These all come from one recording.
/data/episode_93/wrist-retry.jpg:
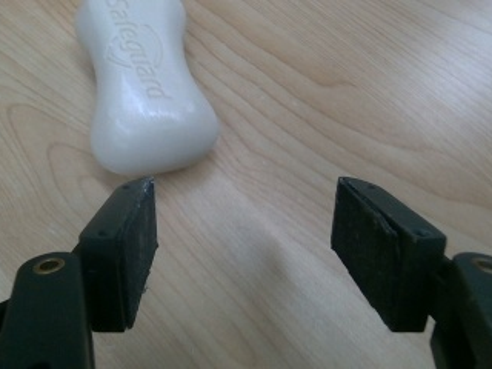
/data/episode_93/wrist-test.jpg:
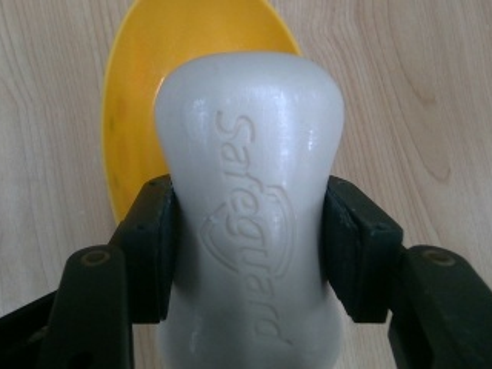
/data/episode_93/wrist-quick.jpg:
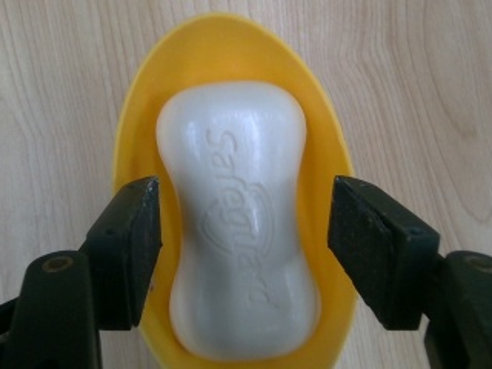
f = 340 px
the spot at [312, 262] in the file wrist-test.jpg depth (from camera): 3.1in
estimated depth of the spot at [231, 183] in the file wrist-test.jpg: 2.7in
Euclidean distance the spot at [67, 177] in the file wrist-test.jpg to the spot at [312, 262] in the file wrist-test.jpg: 5.3in
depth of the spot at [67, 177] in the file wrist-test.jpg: 6.3in
